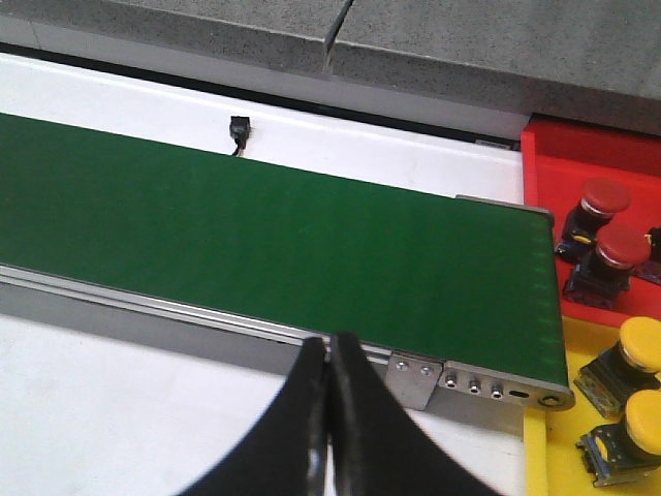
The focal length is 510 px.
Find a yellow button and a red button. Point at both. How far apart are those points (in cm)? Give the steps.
Yellow button: pixel (643, 405), depth ≈ 29.7 cm
Red button: pixel (606, 195), depth ≈ 41.3 cm
Gap in the image plane ≈ 13.7 cm
Depth gap = 41.3 − 29.7 = 11.6 cm
Distance = √(gap in the image plane² + depth gap²) = √(13.7² + 11.6²) = 18.0 cm
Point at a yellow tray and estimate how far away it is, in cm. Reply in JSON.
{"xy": [556, 472], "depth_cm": 34.5}
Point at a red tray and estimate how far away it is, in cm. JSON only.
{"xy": [565, 154], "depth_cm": 55.7}
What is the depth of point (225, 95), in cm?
60.9
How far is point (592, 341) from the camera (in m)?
0.397
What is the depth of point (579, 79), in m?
0.498
